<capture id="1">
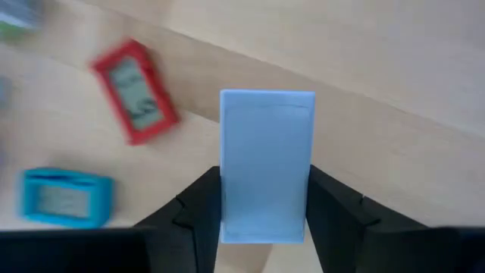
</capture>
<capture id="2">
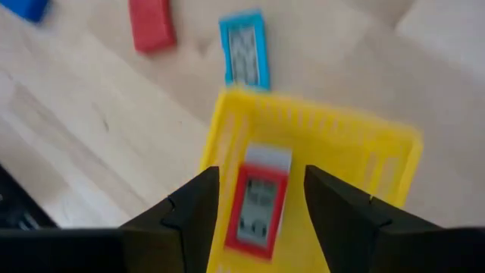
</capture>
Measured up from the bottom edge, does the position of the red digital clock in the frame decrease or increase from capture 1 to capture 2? Decrease.
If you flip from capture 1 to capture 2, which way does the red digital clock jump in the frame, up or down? Down.
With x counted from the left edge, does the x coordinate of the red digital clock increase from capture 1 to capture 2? Yes.
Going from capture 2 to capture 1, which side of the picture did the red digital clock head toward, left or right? Left.
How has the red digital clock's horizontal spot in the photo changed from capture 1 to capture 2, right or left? Right.
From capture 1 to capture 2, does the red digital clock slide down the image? Yes.
